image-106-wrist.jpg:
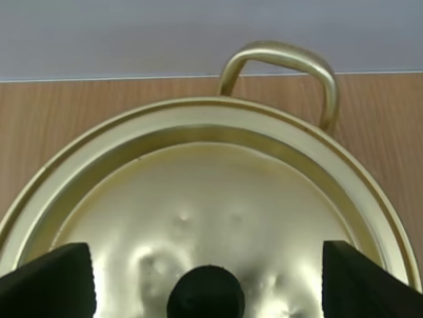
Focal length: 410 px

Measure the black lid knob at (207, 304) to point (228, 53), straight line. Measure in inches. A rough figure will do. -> 6
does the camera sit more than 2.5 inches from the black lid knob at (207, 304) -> Yes
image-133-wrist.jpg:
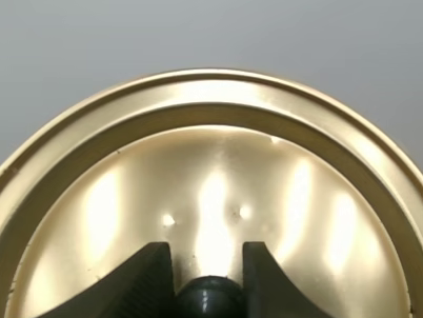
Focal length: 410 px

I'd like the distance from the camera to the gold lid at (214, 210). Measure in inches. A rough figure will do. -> 6
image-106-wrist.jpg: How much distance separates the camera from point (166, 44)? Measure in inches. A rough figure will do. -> 9
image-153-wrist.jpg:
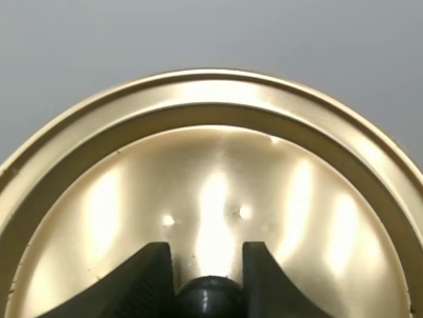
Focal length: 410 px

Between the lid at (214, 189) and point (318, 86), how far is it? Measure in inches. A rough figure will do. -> 12
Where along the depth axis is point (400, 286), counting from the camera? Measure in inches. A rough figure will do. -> 5
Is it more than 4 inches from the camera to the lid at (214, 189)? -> Yes
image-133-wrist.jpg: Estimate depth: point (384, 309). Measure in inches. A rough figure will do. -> 5
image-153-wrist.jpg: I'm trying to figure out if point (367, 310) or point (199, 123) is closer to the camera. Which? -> point (367, 310)
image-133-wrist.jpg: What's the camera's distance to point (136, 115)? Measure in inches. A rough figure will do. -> 6
